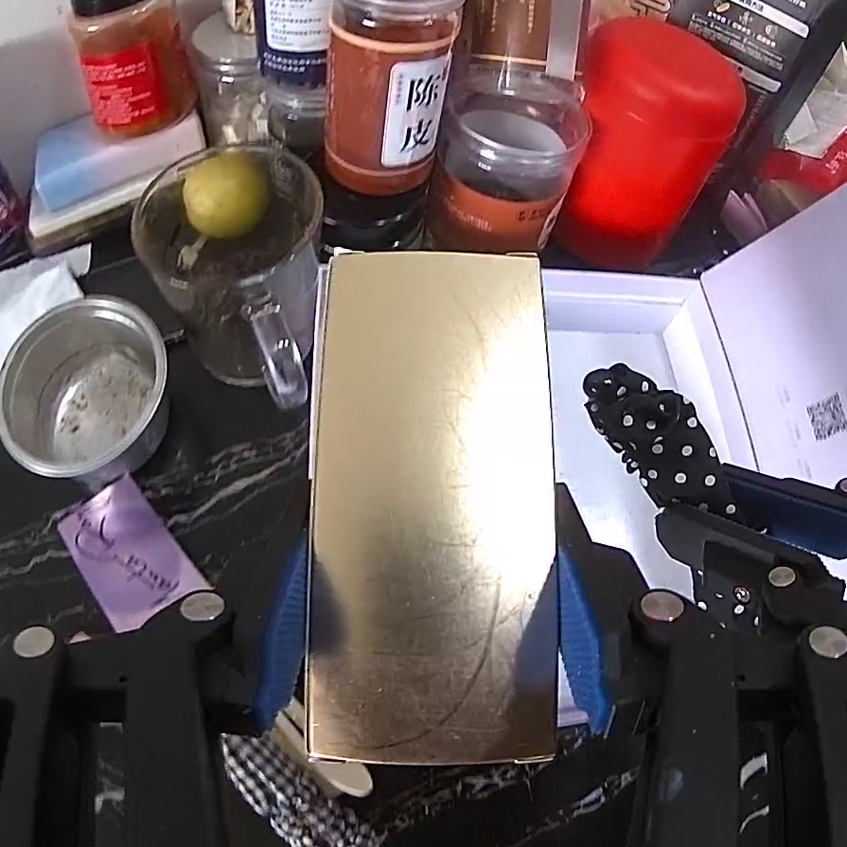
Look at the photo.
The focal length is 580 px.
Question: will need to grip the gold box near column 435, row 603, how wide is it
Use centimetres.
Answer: 4.3 cm.

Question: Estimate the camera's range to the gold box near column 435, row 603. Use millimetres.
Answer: 93 mm.

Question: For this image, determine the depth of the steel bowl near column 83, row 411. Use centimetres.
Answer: 29.0 cm.

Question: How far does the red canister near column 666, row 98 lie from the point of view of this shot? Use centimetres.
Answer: 27.0 cm.

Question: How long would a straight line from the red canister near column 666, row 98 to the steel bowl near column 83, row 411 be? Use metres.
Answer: 0.365 m.

